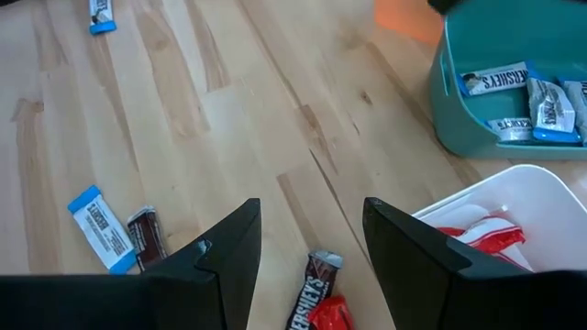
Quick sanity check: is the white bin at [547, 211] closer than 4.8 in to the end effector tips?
nope
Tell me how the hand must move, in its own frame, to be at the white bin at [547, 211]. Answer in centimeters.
Measured from the fingertips in the gripper's own frame, the white bin at [547, 211] lies 18.0 cm right, 5.6 cm down and 9.8 cm forward.
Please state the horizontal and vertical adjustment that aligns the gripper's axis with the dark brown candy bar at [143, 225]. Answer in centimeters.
To line the gripper up with the dark brown candy bar at [143, 225] in its own frame, it should move 15.1 cm left and 9.9 cm down.
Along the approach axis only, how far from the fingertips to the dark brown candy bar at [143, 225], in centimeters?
Estimated 14.7 cm.
